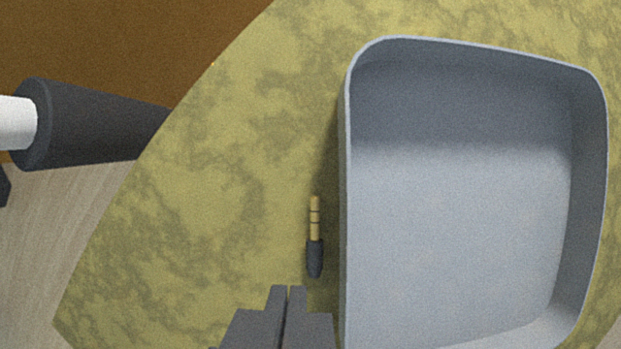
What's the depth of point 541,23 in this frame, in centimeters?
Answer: 18.0cm
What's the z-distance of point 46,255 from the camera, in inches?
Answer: 40.0in
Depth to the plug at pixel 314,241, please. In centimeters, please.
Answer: 19.0cm
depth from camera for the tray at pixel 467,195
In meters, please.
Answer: 0.192m
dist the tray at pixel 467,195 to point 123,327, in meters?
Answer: 0.319m
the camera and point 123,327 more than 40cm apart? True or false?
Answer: false
